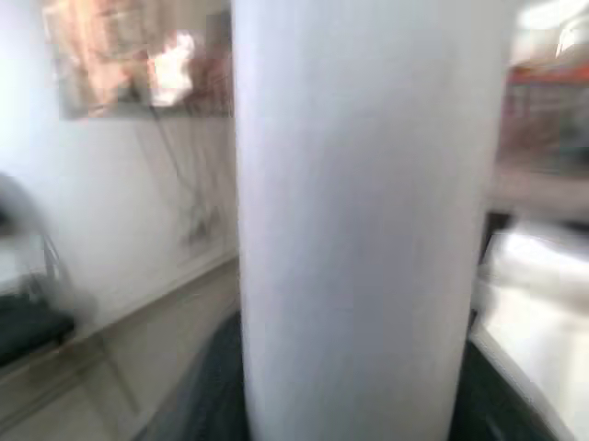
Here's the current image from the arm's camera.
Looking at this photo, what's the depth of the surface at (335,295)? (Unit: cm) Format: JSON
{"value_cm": 5.3}
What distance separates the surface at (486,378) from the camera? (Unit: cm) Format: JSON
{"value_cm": 6.1}
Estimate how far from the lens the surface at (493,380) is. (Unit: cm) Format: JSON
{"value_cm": 6.1}
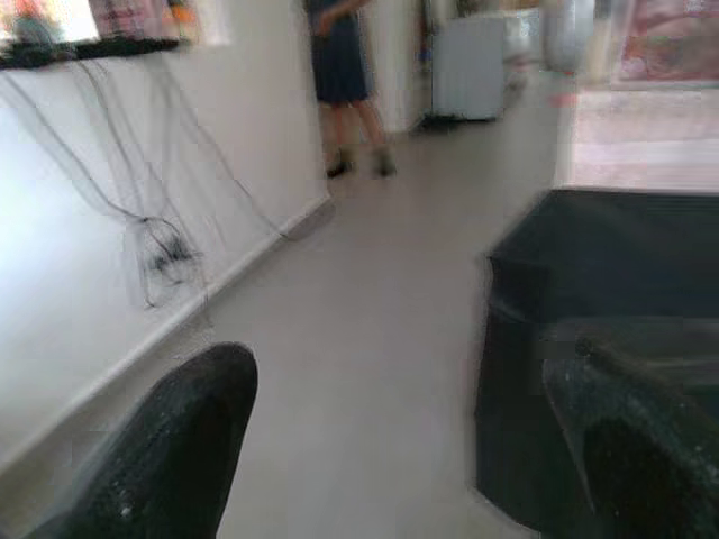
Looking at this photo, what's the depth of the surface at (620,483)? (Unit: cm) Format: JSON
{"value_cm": 7.5}
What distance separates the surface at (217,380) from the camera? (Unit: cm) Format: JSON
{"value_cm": 8.1}
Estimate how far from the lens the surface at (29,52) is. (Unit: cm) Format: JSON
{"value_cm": 90.0}
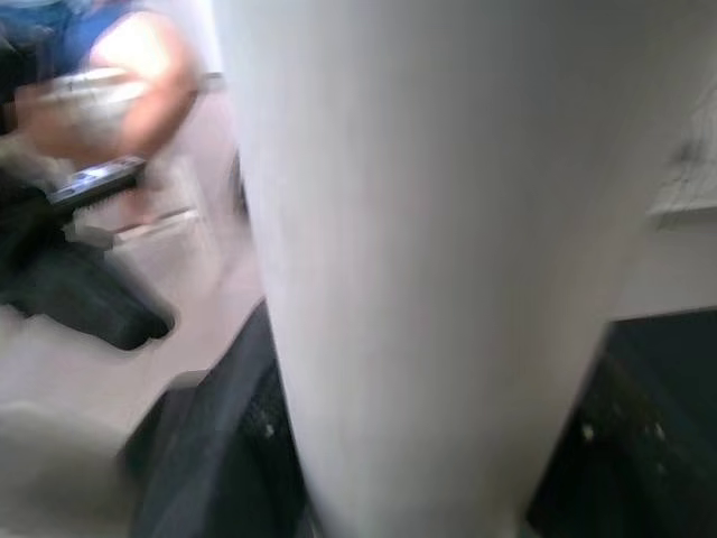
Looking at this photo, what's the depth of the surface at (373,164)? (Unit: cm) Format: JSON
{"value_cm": 4.4}
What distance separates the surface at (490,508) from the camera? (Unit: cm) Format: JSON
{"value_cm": 6.1}
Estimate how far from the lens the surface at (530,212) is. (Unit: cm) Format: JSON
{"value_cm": 4.6}
